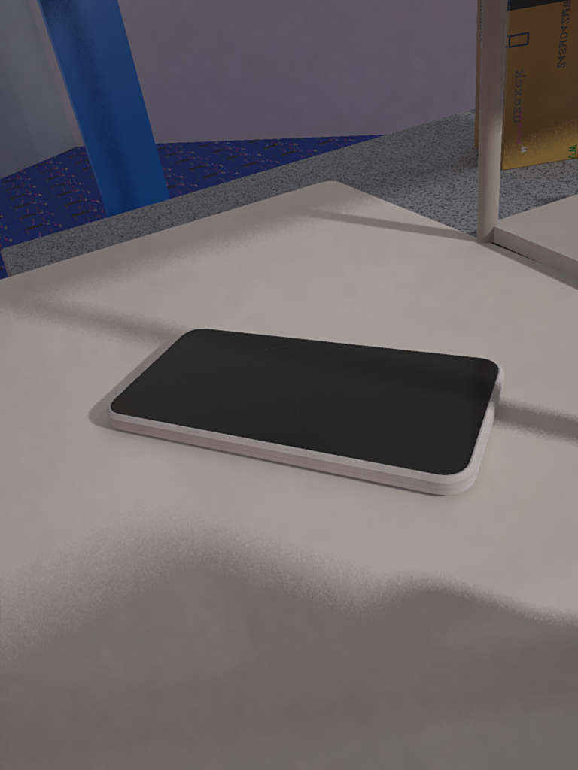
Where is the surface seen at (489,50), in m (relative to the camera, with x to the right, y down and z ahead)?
(0.094, -0.157, 0.288)

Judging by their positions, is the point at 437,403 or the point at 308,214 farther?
the point at 308,214

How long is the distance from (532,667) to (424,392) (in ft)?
0.34

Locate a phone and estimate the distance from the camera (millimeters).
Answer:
[321,406], 227 millimeters

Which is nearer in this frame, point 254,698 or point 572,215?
point 254,698

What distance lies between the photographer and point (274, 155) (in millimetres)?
3152

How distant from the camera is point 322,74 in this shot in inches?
123.16

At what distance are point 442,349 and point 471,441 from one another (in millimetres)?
70

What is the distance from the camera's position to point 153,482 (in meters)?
0.22

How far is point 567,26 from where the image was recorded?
0.39m

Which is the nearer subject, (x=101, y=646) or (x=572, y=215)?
(x=101, y=646)

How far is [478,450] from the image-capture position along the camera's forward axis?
19.6cm

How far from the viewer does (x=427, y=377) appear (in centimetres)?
23.2

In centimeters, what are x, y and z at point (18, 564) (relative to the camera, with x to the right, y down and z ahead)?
(-8.6, 5.7, 19.6)

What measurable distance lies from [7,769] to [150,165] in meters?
1.83

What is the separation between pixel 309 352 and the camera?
0.26 meters

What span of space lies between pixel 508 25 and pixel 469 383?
292 millimetres

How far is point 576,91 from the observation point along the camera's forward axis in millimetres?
414
